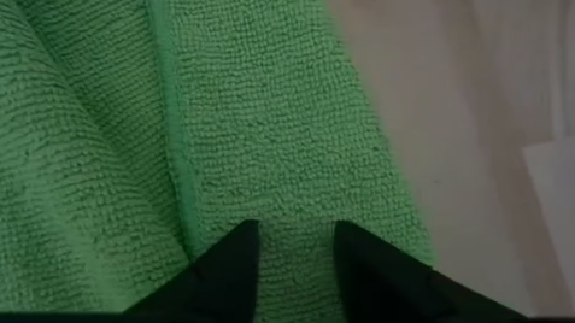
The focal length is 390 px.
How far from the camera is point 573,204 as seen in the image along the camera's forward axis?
0.14 metres

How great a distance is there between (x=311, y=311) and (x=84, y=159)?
0.07 m

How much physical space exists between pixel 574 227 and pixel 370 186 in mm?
74

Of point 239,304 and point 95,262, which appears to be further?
point 95,262

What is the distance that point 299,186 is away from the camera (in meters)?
0.12

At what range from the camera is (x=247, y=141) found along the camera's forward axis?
0.379 feet

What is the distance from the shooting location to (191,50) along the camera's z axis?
4.67 inches

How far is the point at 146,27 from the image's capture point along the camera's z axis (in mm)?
122

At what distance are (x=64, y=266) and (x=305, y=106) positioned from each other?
0.08m

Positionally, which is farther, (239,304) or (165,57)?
(165,57)

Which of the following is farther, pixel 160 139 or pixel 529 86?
pixel 529 86

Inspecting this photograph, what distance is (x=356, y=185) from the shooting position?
118mm

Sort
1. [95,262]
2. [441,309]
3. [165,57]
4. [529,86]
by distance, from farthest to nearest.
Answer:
1. [529,86]
2. [165,57]
3. [95,262]
4. [441,309]

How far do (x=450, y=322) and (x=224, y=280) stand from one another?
0.120 ft

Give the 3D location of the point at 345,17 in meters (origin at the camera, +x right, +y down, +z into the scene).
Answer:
(0.019, -0.048, 0.134)

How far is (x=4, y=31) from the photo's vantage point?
103mm

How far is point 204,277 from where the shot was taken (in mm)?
69

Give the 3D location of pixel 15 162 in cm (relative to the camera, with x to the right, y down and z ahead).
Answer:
(-7.2, 0.0, 9.9)

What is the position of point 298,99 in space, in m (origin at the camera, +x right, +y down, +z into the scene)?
(0.003, -0.019, 0.120)

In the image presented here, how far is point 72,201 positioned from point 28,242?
0.69 inches

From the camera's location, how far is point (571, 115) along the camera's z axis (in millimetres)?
143

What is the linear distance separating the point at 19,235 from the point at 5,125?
2.9 cm

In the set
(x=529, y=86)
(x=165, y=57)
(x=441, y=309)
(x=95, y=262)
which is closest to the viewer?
(x=441, y=309)
